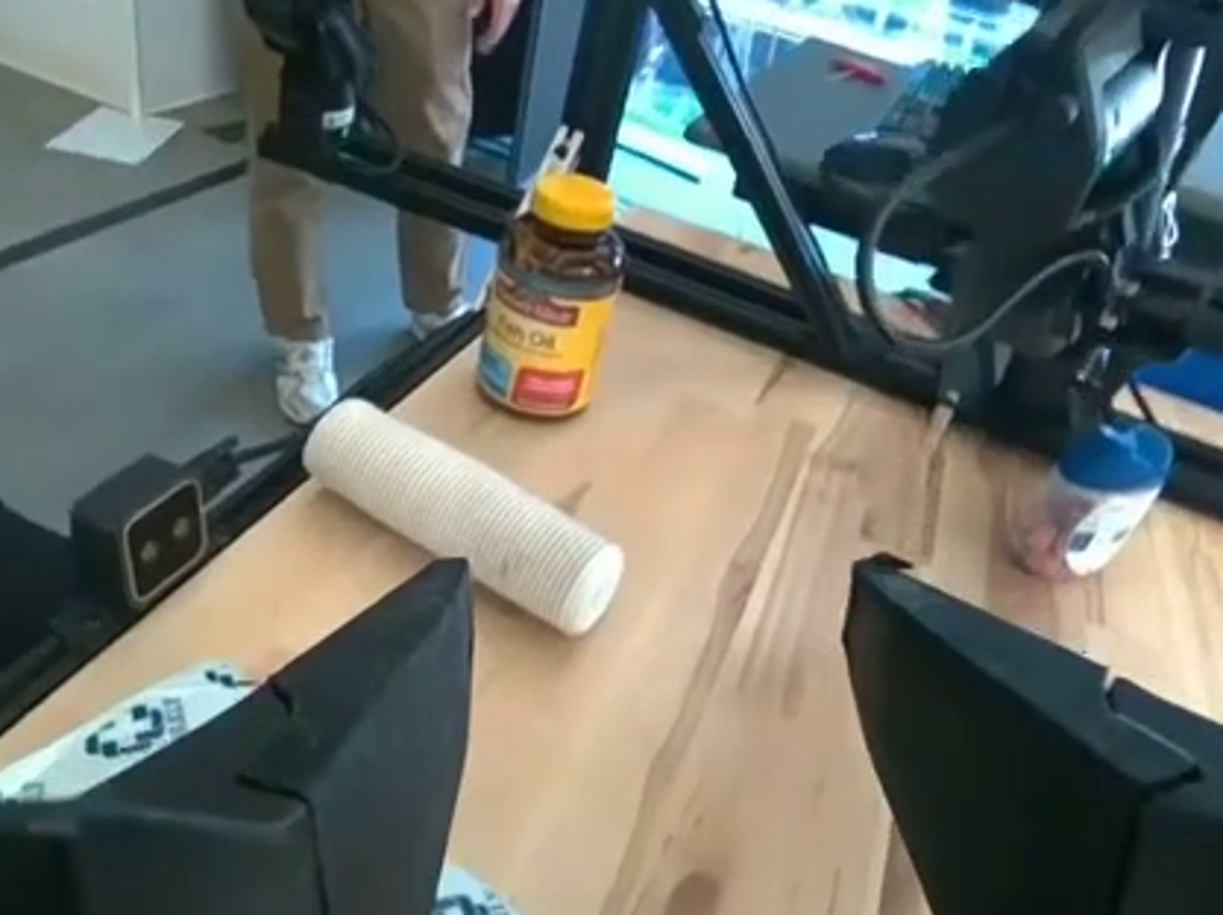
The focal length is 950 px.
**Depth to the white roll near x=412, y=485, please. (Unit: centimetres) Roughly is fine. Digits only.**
45

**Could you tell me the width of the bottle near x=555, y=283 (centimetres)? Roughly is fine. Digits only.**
7

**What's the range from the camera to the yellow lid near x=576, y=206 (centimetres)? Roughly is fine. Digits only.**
52

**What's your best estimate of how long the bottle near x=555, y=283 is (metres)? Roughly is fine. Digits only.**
0.14

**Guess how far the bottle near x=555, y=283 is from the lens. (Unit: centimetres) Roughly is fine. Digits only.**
52

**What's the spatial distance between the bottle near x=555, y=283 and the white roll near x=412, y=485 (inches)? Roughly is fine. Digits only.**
6

